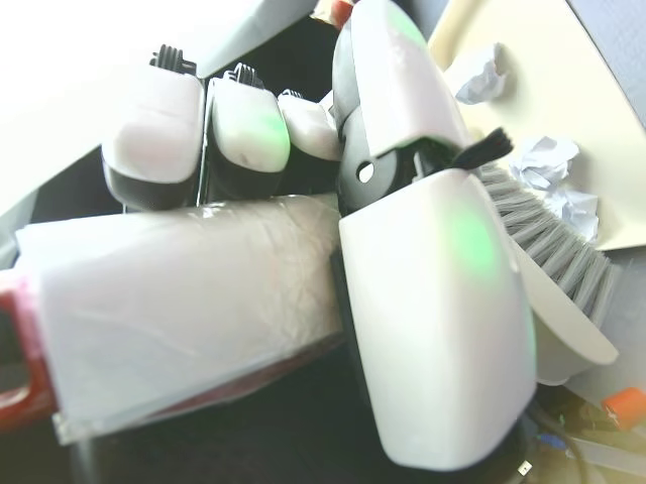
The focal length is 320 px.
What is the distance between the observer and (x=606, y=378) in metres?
0.307

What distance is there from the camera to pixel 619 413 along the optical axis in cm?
26.5
